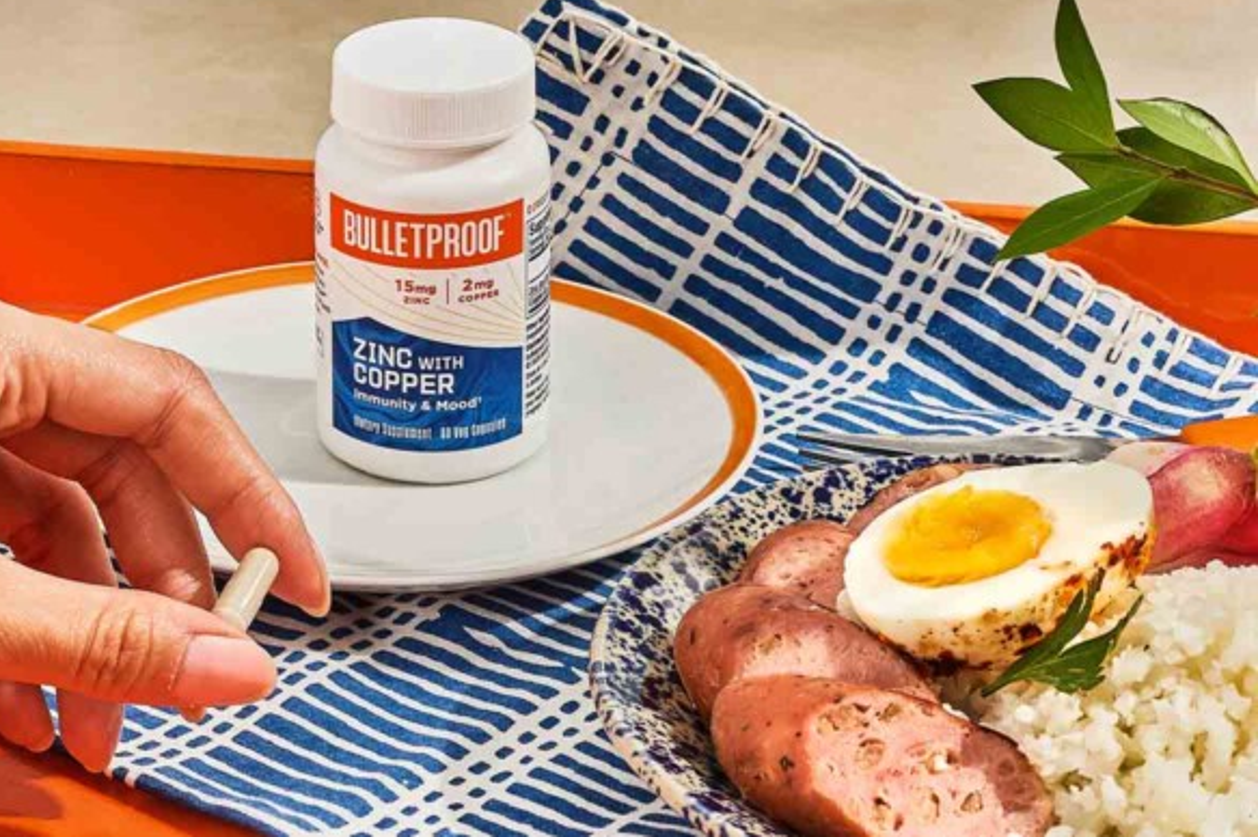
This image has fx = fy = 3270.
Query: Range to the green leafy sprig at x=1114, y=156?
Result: It's 22.0 in away.
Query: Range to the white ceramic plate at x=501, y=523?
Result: It's 25.4 in away.
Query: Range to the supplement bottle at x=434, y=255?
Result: It's 24.8 in away.
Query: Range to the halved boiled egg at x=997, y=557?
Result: It's 22.2 in away.
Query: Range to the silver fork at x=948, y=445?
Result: It's 26.2 in away.
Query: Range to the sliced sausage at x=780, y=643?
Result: It's 21.8 in away.
